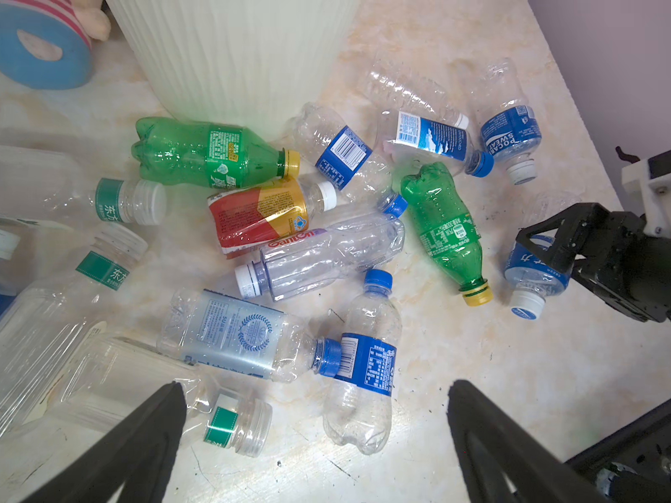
The point at [637, 264] is at a depth of 26.8 centimeters.
distance from the point at [347, 375] to the point at [123, 142] is roughly 33.2 centimeters
The distance from the camera to the point at [629, 109] comes out to 51.5 centimeters.
